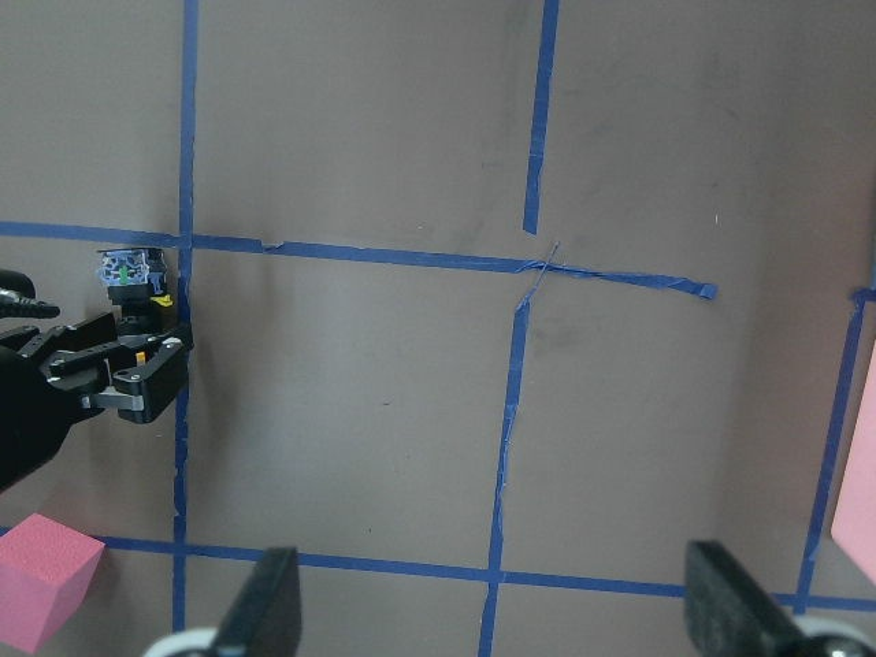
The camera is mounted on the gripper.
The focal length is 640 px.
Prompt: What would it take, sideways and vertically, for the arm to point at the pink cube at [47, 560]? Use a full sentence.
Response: In the wrist camera view, aligning the jaws with the pink cube at [47, 560] takes a move of 295 mm left and 135 mm down.

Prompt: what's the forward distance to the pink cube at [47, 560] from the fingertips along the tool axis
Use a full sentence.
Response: Counting only the direction the gripper points, the pink cube at [47, 560] is ahead of the jaw tips by 274 mm.

